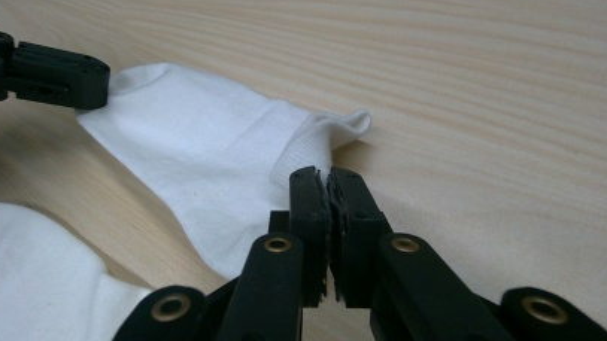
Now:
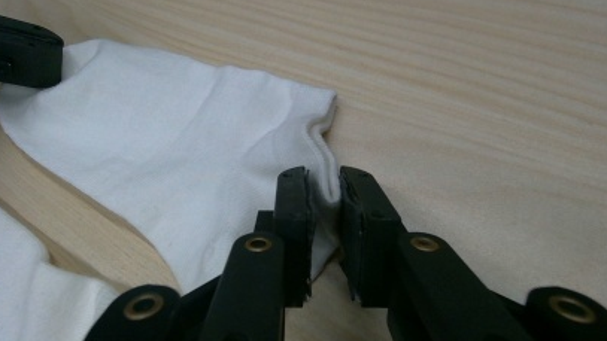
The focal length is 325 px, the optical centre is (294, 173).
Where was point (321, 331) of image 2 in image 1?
[341, 334]
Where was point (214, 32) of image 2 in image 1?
[241, 70]
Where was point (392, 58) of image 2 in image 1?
[400, 94]
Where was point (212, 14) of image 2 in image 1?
[239, 54]
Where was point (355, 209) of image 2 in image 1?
on the gripper
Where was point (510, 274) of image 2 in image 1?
[505, 286]
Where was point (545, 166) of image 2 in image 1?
[535, 190]
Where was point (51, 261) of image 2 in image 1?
[110, 273]
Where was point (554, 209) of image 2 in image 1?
[543, 228]
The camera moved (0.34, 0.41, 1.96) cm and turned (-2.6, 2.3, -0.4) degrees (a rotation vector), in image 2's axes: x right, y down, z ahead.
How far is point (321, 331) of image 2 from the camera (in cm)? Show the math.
Match in image 1: (341, 334)
Lens distortion: small
With the camera's turn undone = (341, 334) rotated by (2.6, -2.3, 0.4) degrees = (326, 316)
Disparity in y = 316 - 331 = -15 px
Pixels from centre = 316 - 173 = 143 px
Depth = (focal length × move down - pixels from centre × move ahead) / disparity = (325 × 0.41 - 143 × 1.96) / (-15) = (133.25 - 280.28) / (-15) = -147.03 / (-15) = 9.8 cm
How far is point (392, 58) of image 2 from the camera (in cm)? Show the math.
Match in image 1: (400, 94)
Lens distortion: small
With the camera's turn undone = (400, 94) rotated by (2.6, -2.3, 0.4) degrees = (388, 80)
Disparity in y = 80 - 58 = 22 px
Pixels from centre = 80 - 173 = -93 px
Depth = (focal length × move down - pixels from centre × move ahead) / disparity = (325 × 0.41 - (-93) × 1.96) / 22 = (133.25 - (-182.28)) / 22 = 315.53 / 22 = 14.3 cm
